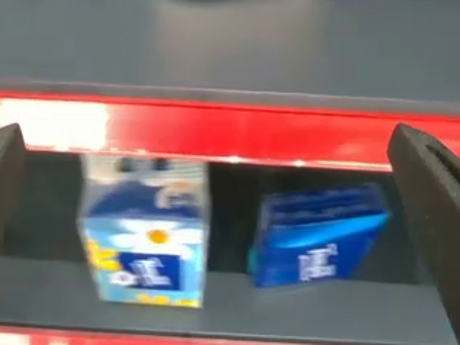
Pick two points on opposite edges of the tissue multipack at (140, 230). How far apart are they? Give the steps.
Real size ≈ 13.8 cm
Opposite edges: (80, 226), (206, 235)
Size in the image = √((206 − 80)² + (235 − 226)²) = 126 px
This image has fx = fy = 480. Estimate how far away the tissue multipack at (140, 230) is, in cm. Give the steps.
Distance from the camera = focal length × real size ÷ size in the image = 480 × 13.8 ÷ 126 = 52.6 cm
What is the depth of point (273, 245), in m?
0.58
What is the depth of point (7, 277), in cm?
68.9
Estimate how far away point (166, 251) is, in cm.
54.6
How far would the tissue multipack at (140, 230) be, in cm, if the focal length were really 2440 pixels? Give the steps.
Distance from the camera = focal length × real size ÷ size in the image = 2440 × 13.8 ÷ 126 = 267.2 cm
